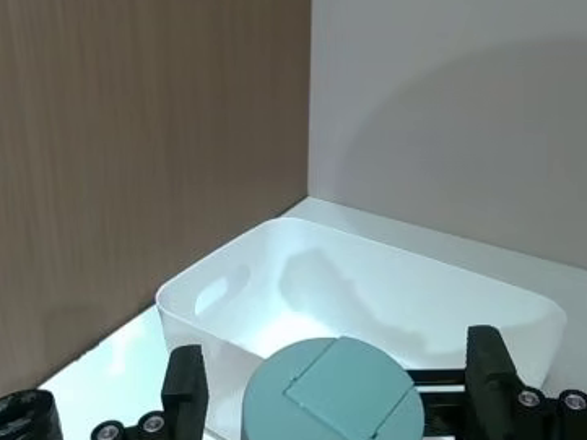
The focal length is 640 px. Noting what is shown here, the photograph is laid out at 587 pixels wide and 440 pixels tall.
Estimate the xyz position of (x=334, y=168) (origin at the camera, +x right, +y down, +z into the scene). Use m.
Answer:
(0.059, -0.076, 0.923)

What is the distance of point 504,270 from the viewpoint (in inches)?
31.17

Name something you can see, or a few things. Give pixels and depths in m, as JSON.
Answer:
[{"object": "pale blue-grey lid", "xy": [332, 418], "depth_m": 0.169}, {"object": "white box", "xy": [228, 304], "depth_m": 0.631}]

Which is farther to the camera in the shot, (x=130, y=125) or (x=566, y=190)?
(x=566, y=190)

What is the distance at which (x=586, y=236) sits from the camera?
2.511 feet

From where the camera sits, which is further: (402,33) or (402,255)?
(402,33)

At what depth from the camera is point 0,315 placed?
1.834 feet

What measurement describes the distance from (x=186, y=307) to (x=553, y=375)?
360 millimetres

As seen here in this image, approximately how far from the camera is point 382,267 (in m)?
0.619

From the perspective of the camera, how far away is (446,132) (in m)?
0.806

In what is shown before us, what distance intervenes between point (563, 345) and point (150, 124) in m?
0.480

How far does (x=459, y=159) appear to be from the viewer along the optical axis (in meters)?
0.812

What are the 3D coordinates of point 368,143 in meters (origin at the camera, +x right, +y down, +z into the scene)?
(0.103, -0.106, 0.876)

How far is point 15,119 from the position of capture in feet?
1.684

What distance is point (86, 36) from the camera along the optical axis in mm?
549

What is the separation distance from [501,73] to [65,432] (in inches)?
23.13

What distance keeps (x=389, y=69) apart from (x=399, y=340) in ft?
1.175

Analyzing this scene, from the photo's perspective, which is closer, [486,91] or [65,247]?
[65,247]
